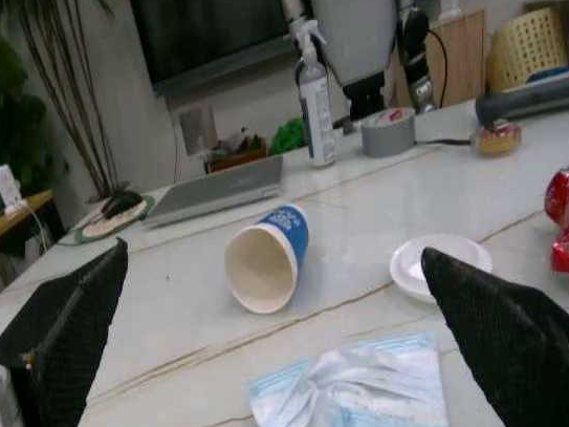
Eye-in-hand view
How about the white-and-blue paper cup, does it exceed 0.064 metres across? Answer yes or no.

yes

